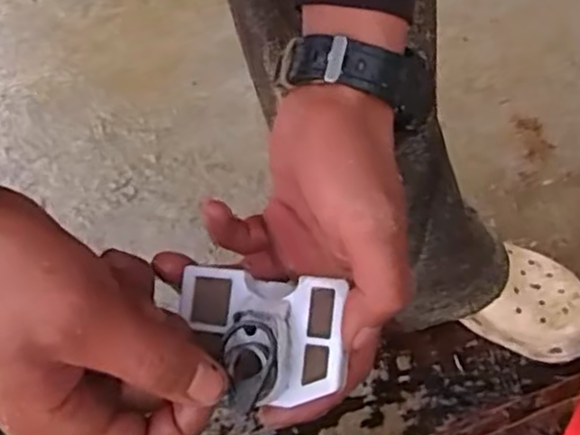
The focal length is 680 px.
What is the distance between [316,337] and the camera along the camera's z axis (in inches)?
11.83

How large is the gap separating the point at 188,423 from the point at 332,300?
0.260 feet

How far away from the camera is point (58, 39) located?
118.4cm

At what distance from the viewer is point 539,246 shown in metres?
0.772

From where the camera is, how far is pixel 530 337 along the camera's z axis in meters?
0.659

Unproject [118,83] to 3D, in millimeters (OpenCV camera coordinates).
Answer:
(-254, -204, 1059)

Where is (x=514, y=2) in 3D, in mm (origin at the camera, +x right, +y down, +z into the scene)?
(368, -351, 1058)

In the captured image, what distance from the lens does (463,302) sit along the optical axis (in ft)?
2.223

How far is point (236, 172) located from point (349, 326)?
628 millimetres

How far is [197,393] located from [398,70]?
0.162 meters

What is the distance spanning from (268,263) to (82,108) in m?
0.760

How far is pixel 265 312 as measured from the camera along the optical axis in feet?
1.003

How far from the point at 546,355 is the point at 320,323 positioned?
1.455 feet

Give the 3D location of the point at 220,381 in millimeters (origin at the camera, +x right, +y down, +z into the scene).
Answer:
(-27, 67, 287)

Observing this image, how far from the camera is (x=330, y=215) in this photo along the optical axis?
0.283 metres

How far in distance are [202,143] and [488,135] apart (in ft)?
1.284

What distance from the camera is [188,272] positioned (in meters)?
0.330

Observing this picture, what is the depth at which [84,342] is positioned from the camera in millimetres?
258
